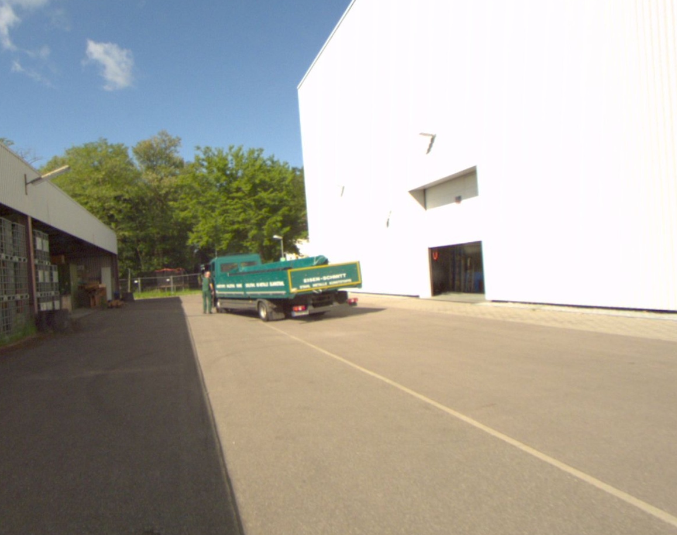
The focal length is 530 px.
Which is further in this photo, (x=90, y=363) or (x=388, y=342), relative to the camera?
(x=388, y=342)

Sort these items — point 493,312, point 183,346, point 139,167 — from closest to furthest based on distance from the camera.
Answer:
1. point 183,346
2. point 493,312
3. point 139,167

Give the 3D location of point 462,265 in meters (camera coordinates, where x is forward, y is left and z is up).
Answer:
(26.03, -4.94, 0.04)

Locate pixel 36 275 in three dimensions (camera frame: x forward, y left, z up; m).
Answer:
(15.68, 9.93, -0.22)

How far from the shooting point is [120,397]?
23.6 ft

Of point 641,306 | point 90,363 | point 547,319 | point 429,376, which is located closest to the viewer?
point 429,376

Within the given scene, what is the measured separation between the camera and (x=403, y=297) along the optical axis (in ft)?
81.5

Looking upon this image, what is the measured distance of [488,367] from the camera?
9298 mm

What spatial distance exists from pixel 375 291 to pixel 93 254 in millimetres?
24777

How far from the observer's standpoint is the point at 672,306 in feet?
41.5

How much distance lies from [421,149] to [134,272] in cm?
3794

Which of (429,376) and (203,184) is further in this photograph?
(203,184)

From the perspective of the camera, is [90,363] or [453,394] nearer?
[453,394]

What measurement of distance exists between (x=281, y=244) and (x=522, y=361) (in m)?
44.7

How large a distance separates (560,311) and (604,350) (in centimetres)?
562

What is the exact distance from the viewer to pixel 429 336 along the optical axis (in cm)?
1314

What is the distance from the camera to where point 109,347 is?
12403 millimetres

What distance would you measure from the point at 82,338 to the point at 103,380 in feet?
24.0

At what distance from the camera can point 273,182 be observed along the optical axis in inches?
2146

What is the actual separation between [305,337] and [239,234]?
44.2m

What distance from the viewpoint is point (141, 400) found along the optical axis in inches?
277

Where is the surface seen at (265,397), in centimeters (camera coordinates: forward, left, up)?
(742, 106, -182)

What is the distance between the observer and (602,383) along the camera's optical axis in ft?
26.6
